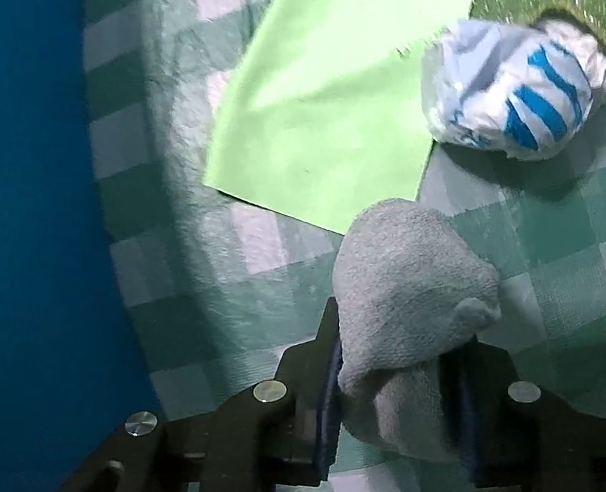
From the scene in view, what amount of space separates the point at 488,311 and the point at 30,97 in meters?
0.180

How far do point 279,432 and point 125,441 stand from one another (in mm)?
31

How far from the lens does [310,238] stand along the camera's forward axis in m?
0.169

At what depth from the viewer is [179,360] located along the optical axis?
0.583 feet

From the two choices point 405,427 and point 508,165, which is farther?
point 508,165

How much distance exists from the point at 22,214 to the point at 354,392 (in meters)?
0.125

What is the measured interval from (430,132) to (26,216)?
0.518 ft

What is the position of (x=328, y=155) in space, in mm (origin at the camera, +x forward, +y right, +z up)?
(167, 10, 36)

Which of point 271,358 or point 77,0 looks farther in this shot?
point 77,0

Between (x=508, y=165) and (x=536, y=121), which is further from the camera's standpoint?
(x=508, y=165)

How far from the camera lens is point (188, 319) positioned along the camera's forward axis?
0.581ft

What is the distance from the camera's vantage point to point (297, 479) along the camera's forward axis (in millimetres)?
74

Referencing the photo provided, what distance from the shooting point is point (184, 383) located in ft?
0.581

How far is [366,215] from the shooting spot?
114 millimetres

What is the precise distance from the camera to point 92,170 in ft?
0.615

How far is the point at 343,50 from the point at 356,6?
23mm

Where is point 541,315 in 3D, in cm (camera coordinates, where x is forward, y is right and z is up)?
(15.2, 9.3, -3.0)

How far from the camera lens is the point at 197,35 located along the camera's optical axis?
0.181m

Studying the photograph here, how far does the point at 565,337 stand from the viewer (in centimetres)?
14.9

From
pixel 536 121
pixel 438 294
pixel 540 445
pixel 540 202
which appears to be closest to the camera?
pixel 540 445

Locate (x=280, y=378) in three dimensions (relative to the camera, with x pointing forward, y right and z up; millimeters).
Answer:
(93, -6, -29)

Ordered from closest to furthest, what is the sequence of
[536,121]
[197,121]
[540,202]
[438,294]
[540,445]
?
[540,445] < [438,294] < [536,121] < [540,202] < [197,121]

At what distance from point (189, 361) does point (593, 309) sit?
172mm
